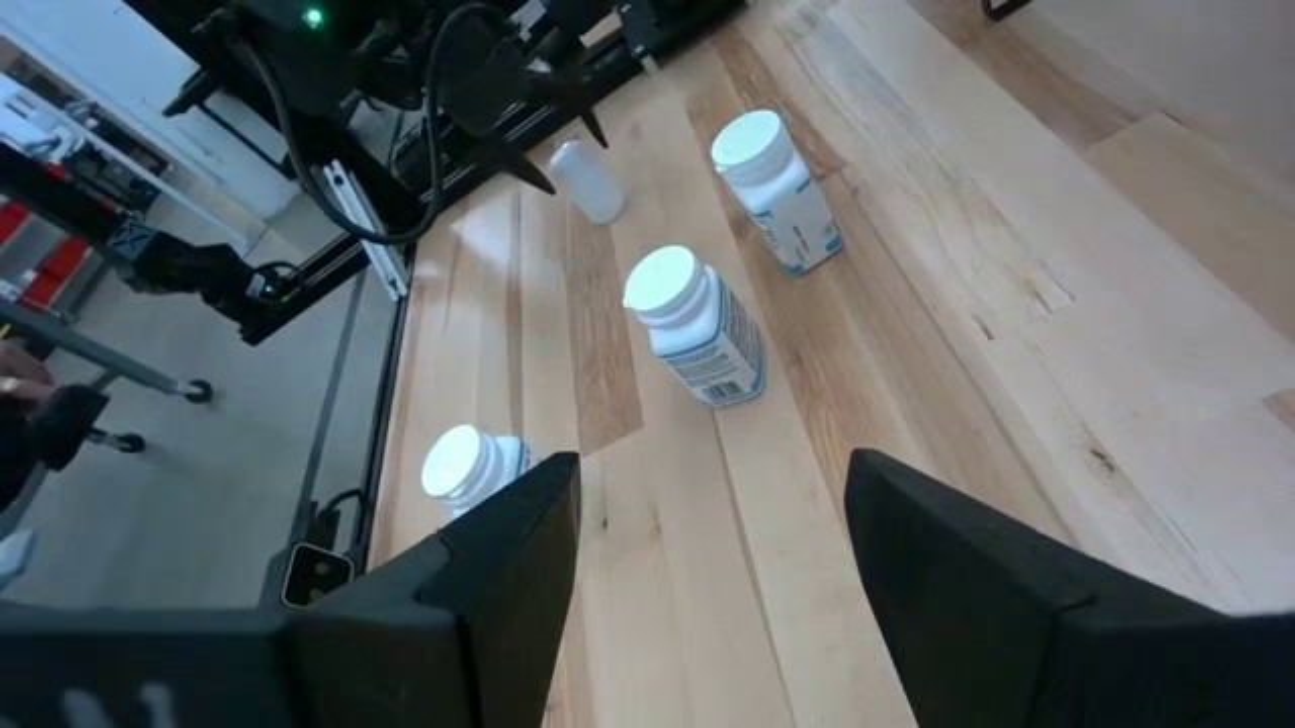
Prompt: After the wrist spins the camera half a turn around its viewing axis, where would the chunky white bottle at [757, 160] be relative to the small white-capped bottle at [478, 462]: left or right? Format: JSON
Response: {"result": "left"}

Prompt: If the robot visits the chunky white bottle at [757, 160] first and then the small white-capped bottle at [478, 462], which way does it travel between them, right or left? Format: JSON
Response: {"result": "left"}

